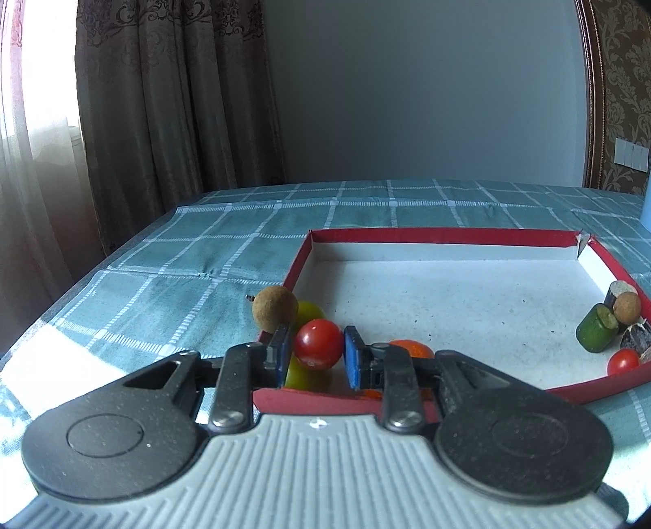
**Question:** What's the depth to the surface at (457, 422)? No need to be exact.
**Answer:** approximately 6 cm

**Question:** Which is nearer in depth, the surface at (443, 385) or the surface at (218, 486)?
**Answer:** the surface at (218, 486)

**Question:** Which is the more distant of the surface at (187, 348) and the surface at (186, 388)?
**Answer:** the surface at (187, 348)

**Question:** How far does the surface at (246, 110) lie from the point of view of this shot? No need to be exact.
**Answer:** approximately 104 cm

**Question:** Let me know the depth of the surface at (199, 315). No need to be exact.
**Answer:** approximately 25 cm

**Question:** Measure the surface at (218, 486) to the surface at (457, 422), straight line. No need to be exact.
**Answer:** approximately 5 cm

